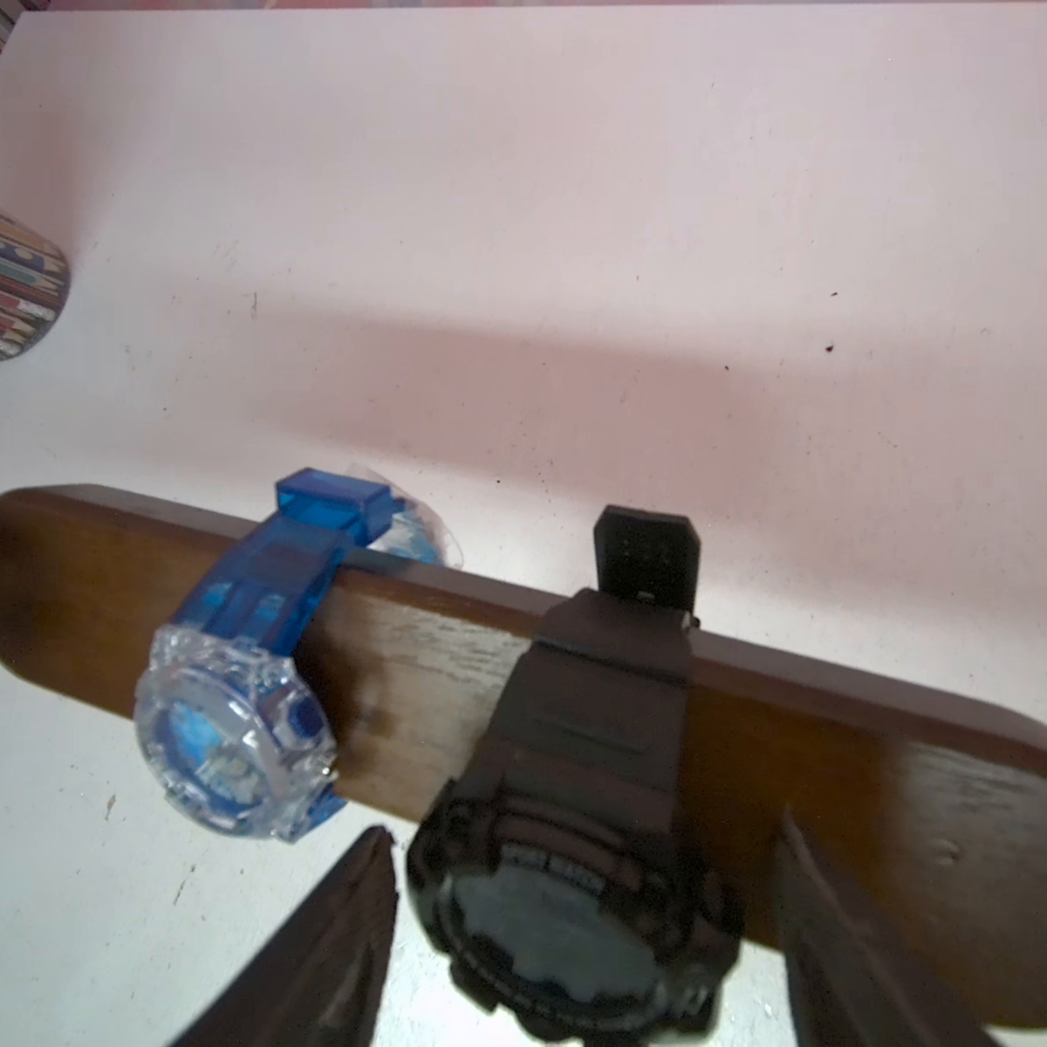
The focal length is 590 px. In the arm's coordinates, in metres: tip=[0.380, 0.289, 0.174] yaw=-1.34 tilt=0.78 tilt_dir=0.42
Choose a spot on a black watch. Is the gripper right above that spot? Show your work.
Black watch: pixel (571, 896)
Where the gripper would land: (593, 856)
Offset right in the image ≈ 0.001 m
Offset up in the image ≈ 0.000 m
Image right, in the arm's axes = (cos(yaw), sin(yaw)) = (cos(-1.34), sin(-1.34)) = (0.229, -0.973)
Image up, in the arm's axes = (-sin(yaw), cos(yaw)) = (0.973, 0.229)
Move = offset right × image right + offset up × image up = 0.001 × (0.229, -0.973) + 0.000 × (0.973, 0.229) = (0.000, -0.001) m
Goal = tip + move = (0.380, 0.289) + (0.000, -0.001) = (0.380, 0.288) m
Distance to move = √(0.000² + (-0.001)²) = 0.001 m
Lined up (within 0.02 m)? 0.001 < 0.02, so yes
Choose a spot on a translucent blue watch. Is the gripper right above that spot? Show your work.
Translucent blue watch: pixel (230, 735)
Where the gripper would land: (593, 856)
Offset right in the image ≈ -0.063 m
Offset up in the image ≈ 0.017 m
Image right, in the arm's axes = (cos(yaw), sin(yaw)) = (cos(-1.34), sin(-1.34)) = (0.229, -0.973)
Image up, in the arm's axes = (-sin(yaw), cos(yaw)) = (0.973, 0.229)
Move = offset right × image right + offset up × image up = -0.063 × (0.229, -0.973) + 0.017 × (0.973, 0.229) = (0.002, 0.065) m
Goal = tip + move = (0.380, 0.289) + (0.002, 0.065) = (0.382, 0.354) m
Distance to move = √(0.002² + 0.065²) = 0.065 m
Lined up (within 0.02 m)? 0.065 ≥ 0.02, so no
